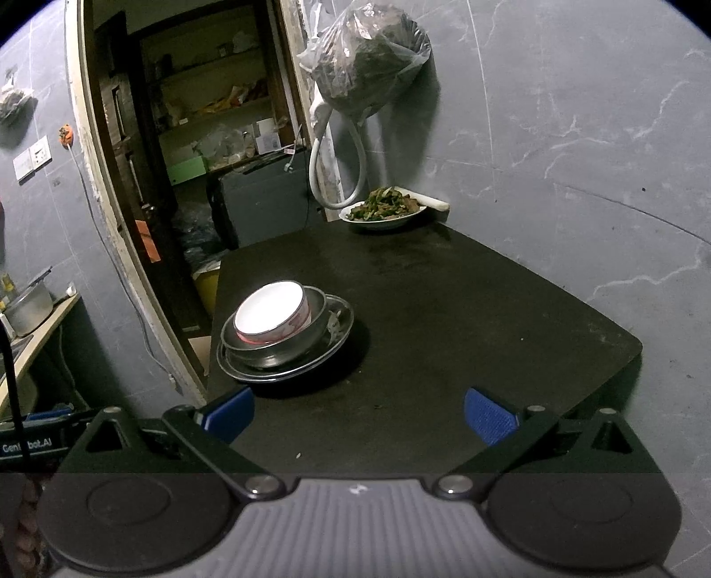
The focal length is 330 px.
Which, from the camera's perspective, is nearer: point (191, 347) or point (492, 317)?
point (492, 317)

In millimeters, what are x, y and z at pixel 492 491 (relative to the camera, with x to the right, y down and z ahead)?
(24, 33, 50)

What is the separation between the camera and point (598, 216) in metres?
0.308

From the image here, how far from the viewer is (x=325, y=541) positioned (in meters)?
0.040

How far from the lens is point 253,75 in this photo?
1.682 m

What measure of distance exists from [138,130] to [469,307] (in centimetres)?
178.2

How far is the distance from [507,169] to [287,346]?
0.405 meters

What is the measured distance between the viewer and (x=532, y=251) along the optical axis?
45.2 centimetres

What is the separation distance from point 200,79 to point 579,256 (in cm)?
230.9

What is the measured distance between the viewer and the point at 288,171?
4.008 feet

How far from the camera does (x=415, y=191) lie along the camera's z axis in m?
0.752

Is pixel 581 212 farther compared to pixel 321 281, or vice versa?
pixel 321 281

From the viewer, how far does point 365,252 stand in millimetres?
614

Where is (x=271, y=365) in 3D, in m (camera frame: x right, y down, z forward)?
(-0.089, 0.056, 0.321)

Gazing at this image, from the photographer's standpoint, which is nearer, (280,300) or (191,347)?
(280,300)

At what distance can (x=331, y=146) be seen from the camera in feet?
3.118

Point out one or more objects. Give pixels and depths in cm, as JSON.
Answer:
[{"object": "plastic bag", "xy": [366, 58], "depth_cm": 46.6}]

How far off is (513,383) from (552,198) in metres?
0.263
